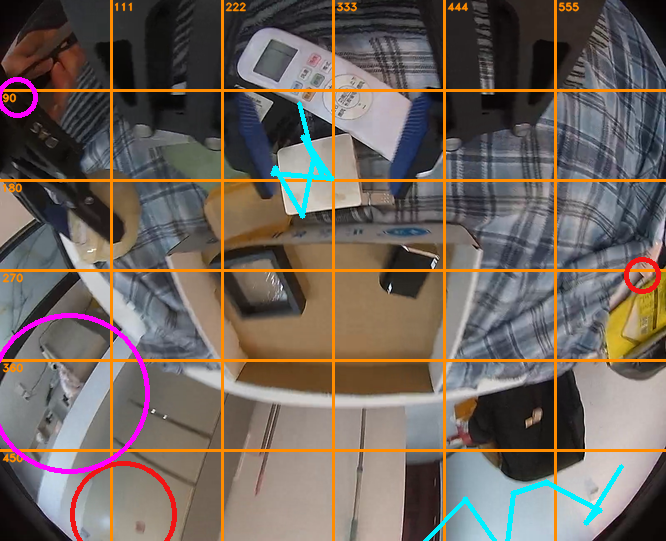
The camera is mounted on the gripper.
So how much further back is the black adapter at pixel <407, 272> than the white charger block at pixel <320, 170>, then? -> Looks like 0.025 m.
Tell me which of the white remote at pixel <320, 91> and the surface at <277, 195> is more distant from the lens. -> That would be the surface at <277, 195>.
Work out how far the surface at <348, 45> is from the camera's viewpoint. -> Looks like 0.120 m.
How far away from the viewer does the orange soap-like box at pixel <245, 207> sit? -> Looks like 0.161 m.
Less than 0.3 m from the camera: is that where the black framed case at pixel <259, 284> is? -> Yes
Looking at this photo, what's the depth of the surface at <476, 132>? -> Roughly 0.067 m.
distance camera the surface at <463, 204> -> Somewhere near 0.165 m.
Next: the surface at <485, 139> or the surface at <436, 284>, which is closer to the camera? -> The surface at <485, 139>, it seems.
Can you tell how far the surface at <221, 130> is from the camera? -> About 0.070 m.
